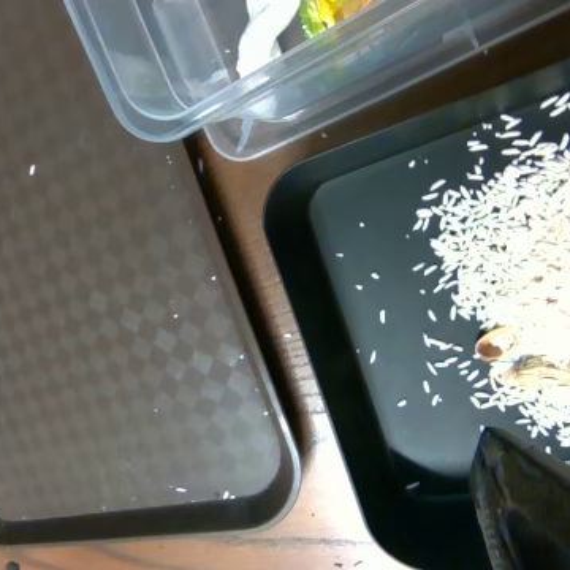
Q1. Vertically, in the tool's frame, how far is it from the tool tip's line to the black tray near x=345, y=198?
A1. Up: 0.8 cm.

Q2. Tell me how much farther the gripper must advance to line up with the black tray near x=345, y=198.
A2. 16.1 cm.

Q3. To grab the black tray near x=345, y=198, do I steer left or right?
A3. Right.

